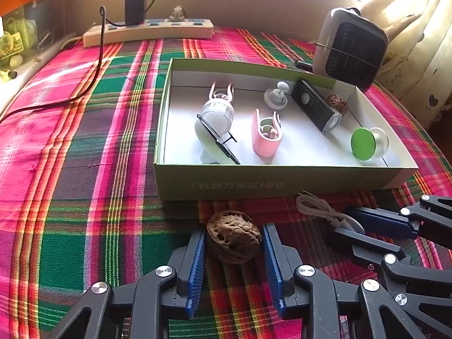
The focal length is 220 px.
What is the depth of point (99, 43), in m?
0.293
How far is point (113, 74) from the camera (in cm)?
22.7
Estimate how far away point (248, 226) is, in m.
0.109
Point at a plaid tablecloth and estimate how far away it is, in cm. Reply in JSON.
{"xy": [57, 181], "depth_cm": 12.6}
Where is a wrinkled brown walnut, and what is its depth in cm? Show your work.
Pixel: (233, 241)
Edge pixels: (206, 237), (261, 237)
Apparent span = 261 − 206 = 55 px
True span ≈ 2.8 cm
Depth = focal length × true span ÷ apparent span = 220 × 2.8 ÷ 55 = 11.2 cm
